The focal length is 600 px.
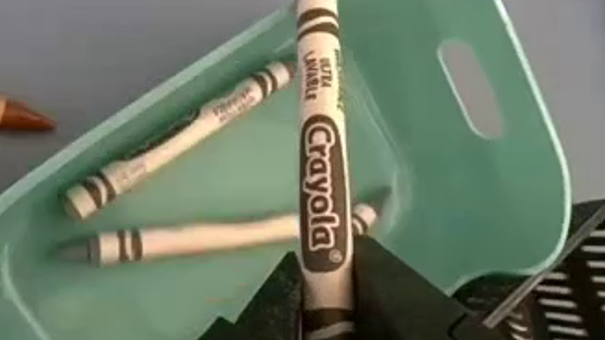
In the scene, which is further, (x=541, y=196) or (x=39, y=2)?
(x=541, y=196)

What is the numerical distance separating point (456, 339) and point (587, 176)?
0.254 m

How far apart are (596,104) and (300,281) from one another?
25.8 centimetres

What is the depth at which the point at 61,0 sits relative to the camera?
0.517ft

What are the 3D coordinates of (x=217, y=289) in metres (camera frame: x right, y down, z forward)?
(-0.026, 0.037, 0.183)

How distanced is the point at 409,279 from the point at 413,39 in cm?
11.9

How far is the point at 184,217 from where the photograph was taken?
0.577 ft

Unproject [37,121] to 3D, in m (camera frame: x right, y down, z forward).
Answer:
(-0.070, -0.013, 0.152)

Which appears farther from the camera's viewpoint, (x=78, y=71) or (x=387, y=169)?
(x=387, y=169)

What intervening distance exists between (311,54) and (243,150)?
0.278 feet

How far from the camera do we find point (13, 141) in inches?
5.97

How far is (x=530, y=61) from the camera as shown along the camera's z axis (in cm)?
27.0

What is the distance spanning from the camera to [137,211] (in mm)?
168

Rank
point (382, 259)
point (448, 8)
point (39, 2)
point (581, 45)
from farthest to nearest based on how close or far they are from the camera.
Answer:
point (581, 45), point (448, 8), point (39, 2), point (382, 259)

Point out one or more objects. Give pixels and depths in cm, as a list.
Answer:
- teal tray (467,28): 17.8 cm
- grey crayon (321,176): 9.7 cm

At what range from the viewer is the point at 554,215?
176 mm

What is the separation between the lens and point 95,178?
150 mm

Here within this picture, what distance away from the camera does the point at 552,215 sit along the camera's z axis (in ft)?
0.580
